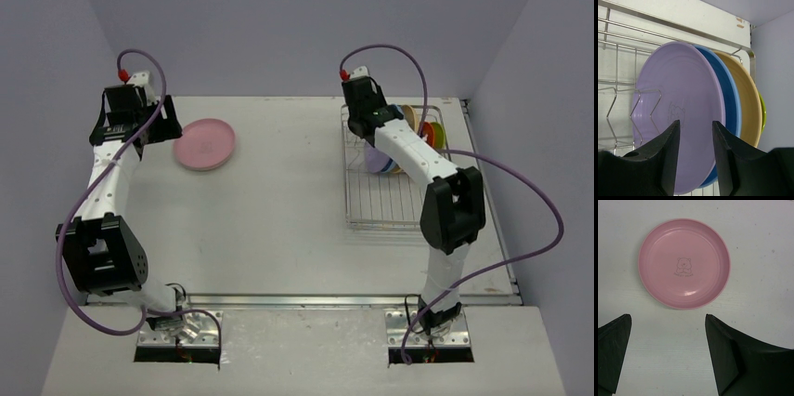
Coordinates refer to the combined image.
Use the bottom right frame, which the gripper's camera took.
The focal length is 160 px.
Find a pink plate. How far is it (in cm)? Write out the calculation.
Location: (684, 263)
Endpoints: (643, 243), (725, 284)
Size in the image = sqrt((725 - 643)**2 + (284 - 243)**2) = 92 px
True size ~ 19.9 cm
Distance from the camera = focal length * true size / size in the image = 160 * 19.9 / 92 = 34.6 cm
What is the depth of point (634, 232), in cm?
35.9
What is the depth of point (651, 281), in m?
0.349
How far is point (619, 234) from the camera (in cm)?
35.5
